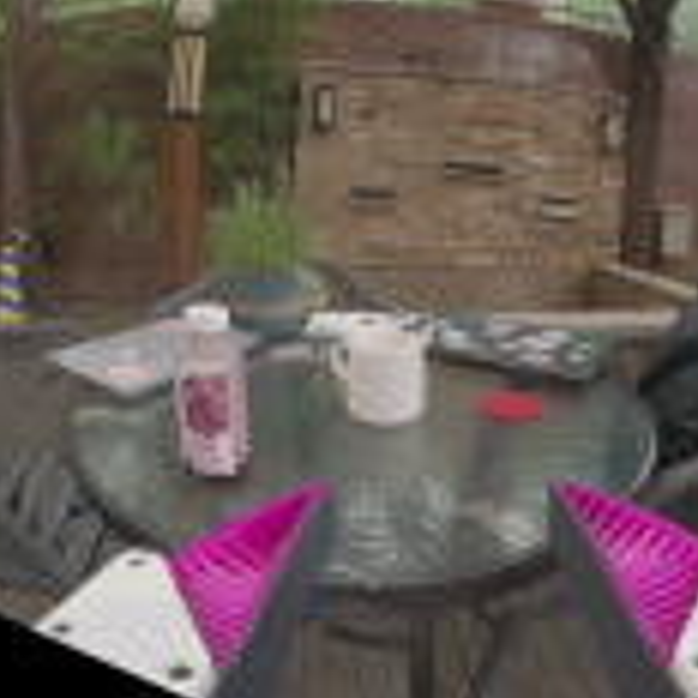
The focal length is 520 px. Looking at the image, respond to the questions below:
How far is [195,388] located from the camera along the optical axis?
0.475 metres

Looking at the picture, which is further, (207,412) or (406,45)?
(406,45)

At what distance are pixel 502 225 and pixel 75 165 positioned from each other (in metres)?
3.065

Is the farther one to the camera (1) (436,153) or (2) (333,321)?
(1) (436,153)

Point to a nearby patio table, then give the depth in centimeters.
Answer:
(376, 502), 47.3 centimeters

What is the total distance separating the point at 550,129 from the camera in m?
3.485

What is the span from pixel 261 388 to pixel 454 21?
11.495ft

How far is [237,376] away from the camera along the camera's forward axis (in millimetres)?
498

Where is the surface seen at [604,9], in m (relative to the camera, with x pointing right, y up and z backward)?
(1.934, 2.677, -3.149)

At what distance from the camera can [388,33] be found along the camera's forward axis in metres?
3.189

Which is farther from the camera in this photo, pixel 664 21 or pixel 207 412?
pixel 664 21

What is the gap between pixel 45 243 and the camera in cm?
306.1

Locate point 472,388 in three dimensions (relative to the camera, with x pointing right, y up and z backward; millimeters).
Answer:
(177, -59, -751)

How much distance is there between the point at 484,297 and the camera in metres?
3.865

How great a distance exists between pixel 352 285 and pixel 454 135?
243.2 cm

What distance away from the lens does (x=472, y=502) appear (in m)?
0.466

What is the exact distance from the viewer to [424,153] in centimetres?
349.5

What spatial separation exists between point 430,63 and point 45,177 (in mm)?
2799
